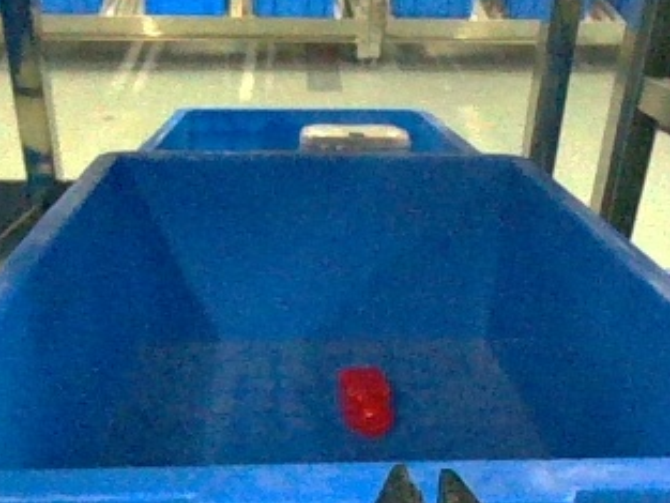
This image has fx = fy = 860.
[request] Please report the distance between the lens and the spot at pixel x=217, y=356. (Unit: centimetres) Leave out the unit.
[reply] 73.0
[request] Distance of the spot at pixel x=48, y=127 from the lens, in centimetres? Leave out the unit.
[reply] 110.1
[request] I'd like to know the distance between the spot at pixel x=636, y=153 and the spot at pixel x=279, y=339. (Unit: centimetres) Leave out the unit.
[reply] 59.7
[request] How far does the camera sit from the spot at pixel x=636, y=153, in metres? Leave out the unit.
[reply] 1.108
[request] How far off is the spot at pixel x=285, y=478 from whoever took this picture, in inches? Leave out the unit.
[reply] 10.6
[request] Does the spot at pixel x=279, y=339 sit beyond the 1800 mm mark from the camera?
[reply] No
